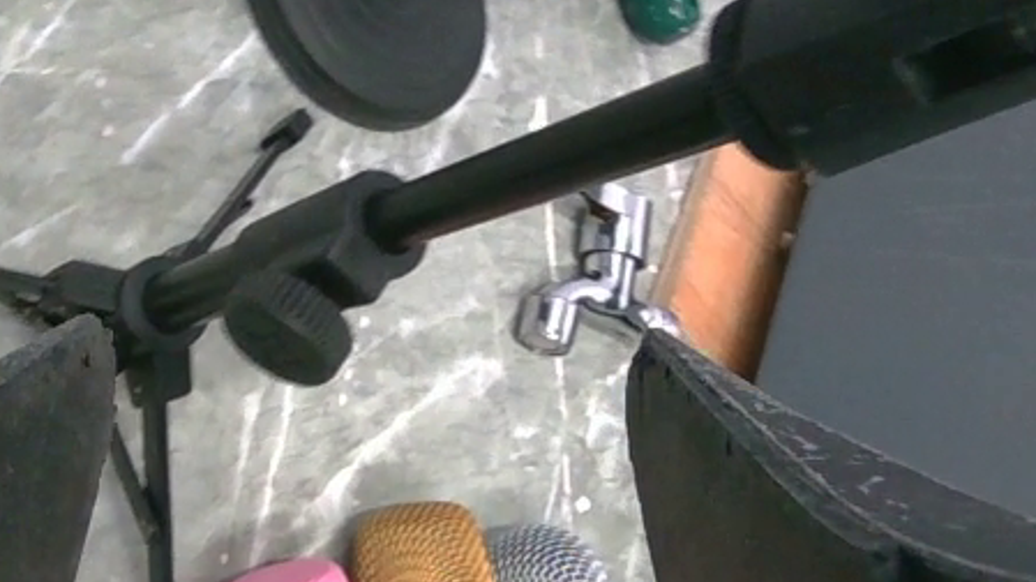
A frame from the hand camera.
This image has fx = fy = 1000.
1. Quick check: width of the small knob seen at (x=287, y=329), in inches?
0.8 inches.
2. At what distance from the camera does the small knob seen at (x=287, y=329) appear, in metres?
0.159 metres.
